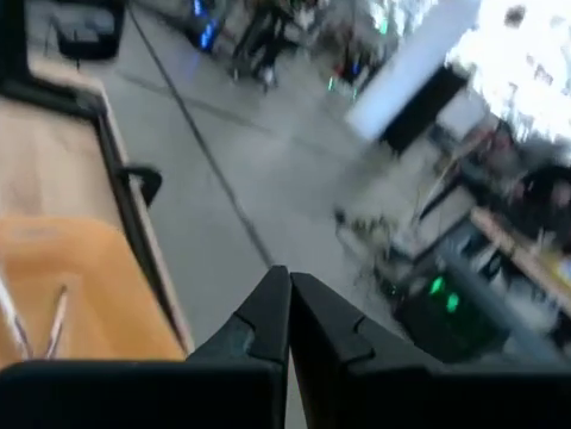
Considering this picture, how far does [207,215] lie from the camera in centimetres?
222.5

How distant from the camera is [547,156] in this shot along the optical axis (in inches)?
115.77

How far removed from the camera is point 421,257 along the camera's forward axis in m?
2.951

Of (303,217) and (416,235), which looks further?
(416,235)

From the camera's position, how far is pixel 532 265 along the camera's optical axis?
2.321m

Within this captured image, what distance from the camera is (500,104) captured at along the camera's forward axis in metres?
4.778

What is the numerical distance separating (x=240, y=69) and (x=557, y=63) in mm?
3507

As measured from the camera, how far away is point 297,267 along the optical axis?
2.414 metres

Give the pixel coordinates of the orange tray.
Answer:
(50, 297)

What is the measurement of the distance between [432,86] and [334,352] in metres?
5.486

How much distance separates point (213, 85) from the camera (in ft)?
13.026

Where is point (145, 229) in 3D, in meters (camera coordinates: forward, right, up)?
(0.499, -0.186, -0.020)

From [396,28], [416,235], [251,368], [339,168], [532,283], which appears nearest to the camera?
[251,368]

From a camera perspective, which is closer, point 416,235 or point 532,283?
point 532,283

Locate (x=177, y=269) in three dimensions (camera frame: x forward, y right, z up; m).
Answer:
(1.750, -0.500, -0.256)

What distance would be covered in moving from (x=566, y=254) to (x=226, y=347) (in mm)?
3140

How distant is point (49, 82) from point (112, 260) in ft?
1.339

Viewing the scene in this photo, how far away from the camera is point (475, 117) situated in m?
4.911
